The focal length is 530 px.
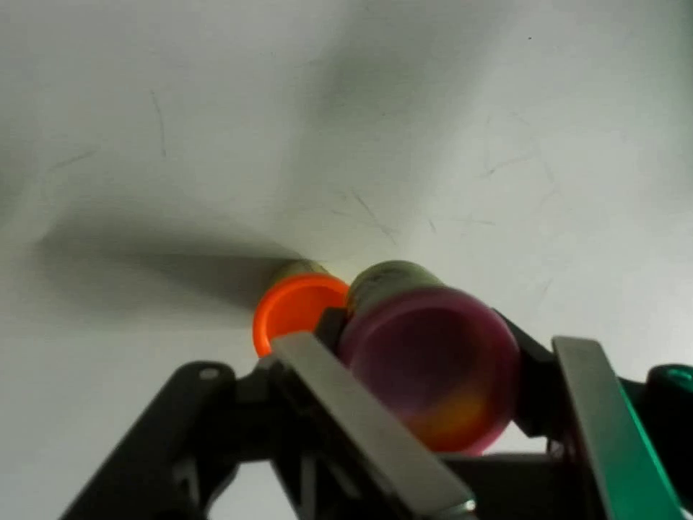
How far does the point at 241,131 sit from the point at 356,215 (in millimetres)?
72

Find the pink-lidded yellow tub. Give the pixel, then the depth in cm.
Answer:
(425, 367), 13.5 cm

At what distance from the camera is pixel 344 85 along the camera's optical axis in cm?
25.9

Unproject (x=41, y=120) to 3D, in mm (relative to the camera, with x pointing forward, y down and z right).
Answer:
(244, -67, -145)

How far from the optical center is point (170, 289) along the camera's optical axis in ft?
0.891

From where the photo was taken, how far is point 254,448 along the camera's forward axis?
4.49 inches

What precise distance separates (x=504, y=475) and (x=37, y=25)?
263 mm

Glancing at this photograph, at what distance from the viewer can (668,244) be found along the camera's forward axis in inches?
11.94

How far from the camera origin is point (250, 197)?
0.266 metres

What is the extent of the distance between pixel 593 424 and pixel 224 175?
0.210 meters

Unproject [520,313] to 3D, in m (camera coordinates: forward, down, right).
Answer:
(0.301, 0.030, 0.096)

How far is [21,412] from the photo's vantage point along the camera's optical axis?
0.276 meters

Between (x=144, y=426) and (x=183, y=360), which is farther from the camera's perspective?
(x=183, y=360)

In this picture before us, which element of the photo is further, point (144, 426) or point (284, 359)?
point (284, 359)

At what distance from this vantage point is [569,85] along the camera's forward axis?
0.901 ft

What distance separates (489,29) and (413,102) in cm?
4.9

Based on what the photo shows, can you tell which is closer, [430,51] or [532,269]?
[430,51]

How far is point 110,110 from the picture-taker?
0.810ft
